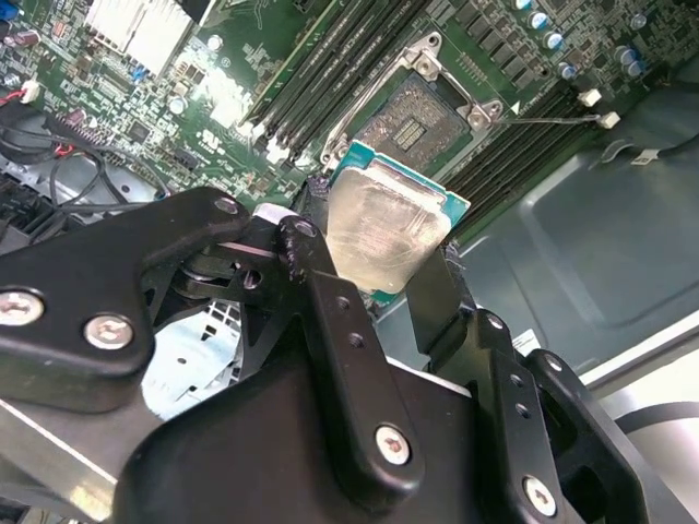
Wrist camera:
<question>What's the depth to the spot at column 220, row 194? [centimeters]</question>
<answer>10.7</answer>
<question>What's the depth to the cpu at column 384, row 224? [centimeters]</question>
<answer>14.5</answer>
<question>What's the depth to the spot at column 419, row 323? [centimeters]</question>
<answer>14.1</answer>
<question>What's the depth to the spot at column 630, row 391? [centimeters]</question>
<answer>33.1</answer>
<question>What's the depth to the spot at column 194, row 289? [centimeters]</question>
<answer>9.9</answer>
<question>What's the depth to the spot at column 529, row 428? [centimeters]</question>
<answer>8.1</answer>
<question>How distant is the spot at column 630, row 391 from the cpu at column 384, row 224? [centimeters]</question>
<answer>30.0</answer>
